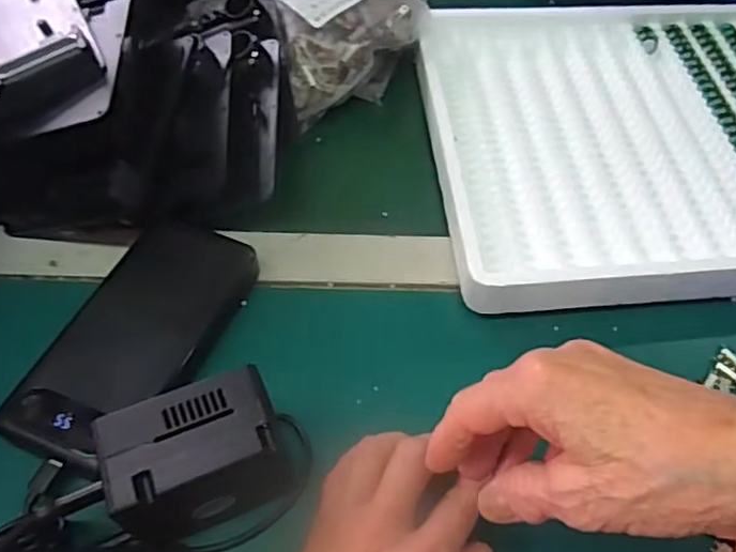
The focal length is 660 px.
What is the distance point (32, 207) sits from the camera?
415 millimetres

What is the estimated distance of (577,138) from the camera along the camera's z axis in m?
0.481

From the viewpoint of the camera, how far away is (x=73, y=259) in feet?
1.444

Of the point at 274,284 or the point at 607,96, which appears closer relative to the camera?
the point at 274,284

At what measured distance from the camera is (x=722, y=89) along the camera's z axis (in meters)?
0.503

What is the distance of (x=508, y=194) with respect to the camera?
0.451 metres

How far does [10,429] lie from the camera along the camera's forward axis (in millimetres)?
350

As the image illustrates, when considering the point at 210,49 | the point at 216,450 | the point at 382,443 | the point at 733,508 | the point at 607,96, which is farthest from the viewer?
the point at 607,96

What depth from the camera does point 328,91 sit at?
502 millimetres

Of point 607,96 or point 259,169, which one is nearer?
point 259,169

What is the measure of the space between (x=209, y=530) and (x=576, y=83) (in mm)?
420

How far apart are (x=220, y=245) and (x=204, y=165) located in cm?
5.3

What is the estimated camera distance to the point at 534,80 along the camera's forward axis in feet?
1.725

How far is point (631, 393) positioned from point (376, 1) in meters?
0.402

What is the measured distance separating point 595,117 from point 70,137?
14.25 inches

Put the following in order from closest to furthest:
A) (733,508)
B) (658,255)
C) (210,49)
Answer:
(733,508), (658,255), (210,49)

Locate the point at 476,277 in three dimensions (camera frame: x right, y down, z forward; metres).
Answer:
(0.065, 0.001, 0.383)

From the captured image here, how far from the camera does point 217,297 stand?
0.399 m

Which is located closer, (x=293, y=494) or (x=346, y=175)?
(x=293, y=494)

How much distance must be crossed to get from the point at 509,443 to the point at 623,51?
0.395 m

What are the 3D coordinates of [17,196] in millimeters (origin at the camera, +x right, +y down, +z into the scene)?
(-208, -48, 410)

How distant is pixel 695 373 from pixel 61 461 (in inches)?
14.11

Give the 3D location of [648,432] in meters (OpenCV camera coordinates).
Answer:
(0.088, 0.049, 0.199)
